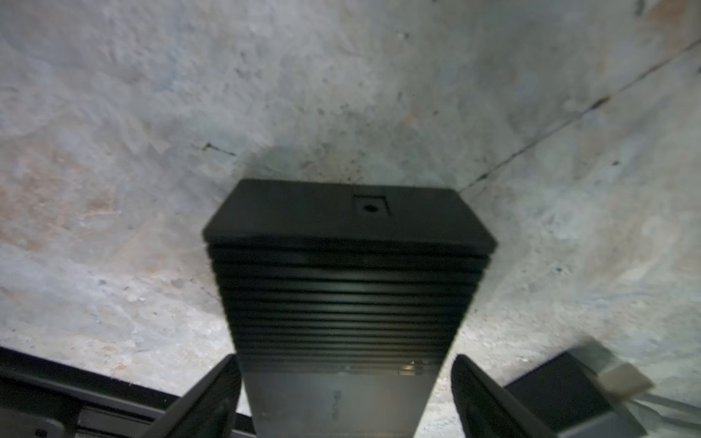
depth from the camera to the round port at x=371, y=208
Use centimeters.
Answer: roughly 7 centimeters
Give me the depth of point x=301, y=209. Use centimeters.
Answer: roughly 6 centimeters
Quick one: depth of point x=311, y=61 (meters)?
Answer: roughly 0.06 meters
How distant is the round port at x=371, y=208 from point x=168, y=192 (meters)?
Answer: roughly 0.06 meters
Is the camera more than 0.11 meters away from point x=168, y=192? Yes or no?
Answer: no
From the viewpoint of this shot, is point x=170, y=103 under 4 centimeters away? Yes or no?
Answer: no
